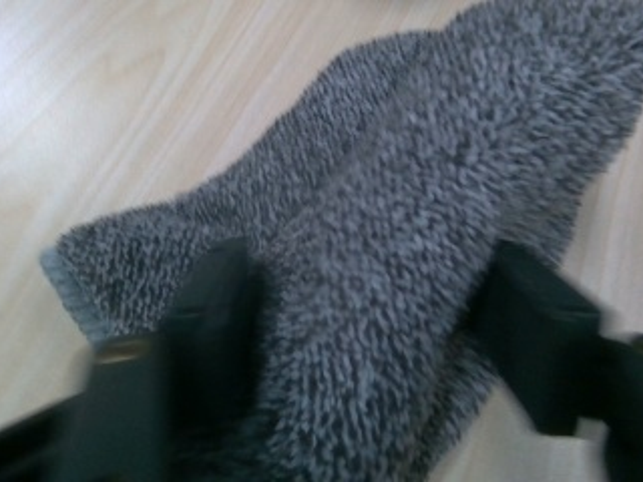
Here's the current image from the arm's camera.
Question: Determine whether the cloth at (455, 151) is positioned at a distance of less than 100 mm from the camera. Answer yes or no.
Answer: yes

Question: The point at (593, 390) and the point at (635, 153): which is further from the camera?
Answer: point at (635, 153)

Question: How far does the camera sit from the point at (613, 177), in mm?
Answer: 150

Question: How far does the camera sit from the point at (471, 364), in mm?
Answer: 93

